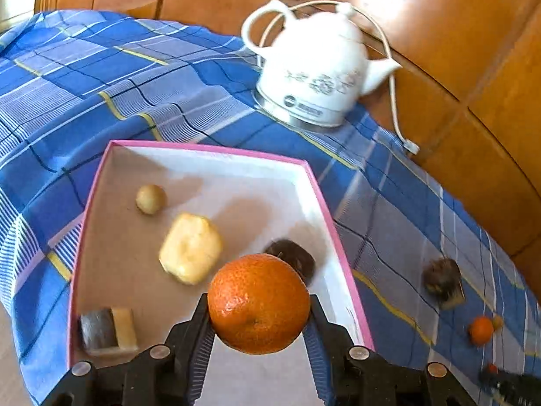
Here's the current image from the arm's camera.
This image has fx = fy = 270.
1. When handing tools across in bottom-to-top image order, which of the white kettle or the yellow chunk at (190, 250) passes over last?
the white kettle
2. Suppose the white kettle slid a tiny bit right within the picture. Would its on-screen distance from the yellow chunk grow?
yes
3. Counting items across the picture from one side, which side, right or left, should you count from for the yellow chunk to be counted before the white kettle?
left
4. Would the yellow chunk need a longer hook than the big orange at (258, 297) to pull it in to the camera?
yes
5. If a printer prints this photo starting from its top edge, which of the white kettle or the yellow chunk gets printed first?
the white kettle
